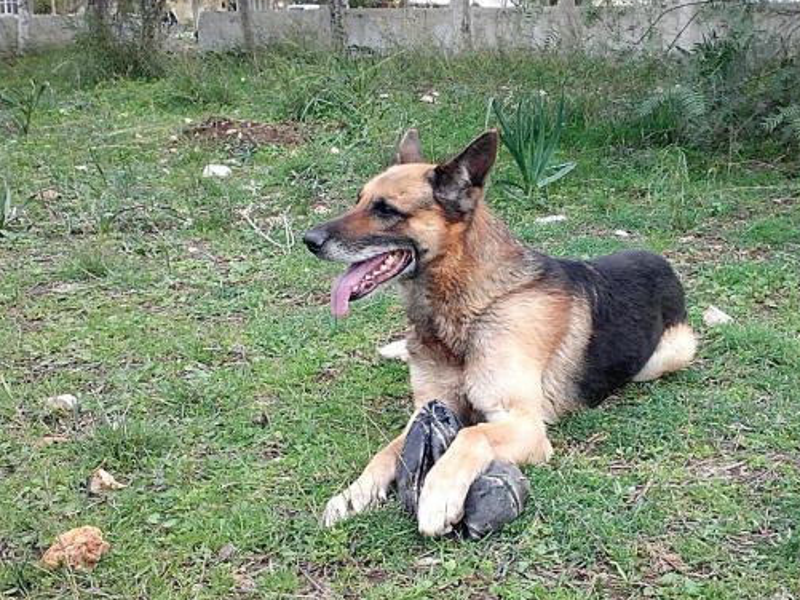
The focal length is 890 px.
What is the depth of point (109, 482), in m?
3.156
